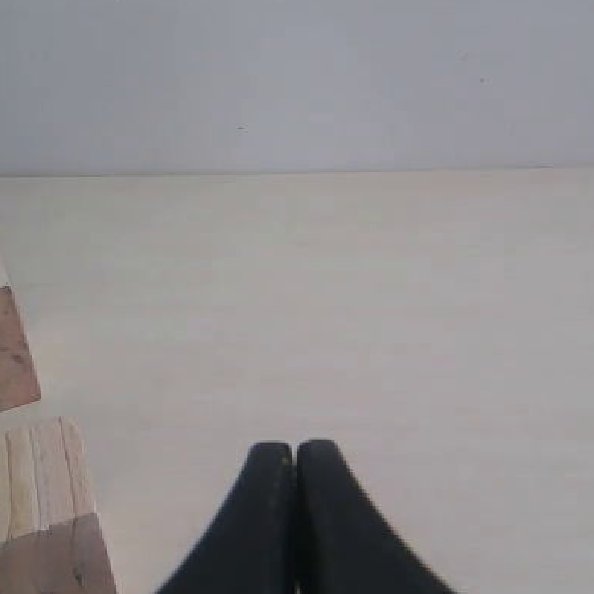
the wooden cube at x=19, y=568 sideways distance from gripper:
Left: 9.7 cm.
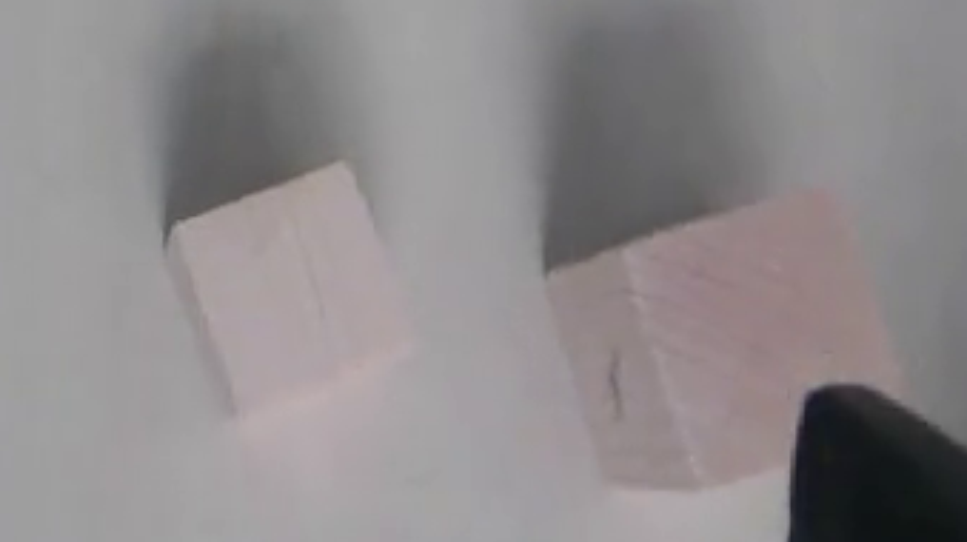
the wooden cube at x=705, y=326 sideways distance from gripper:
Right: 7.4 cm.
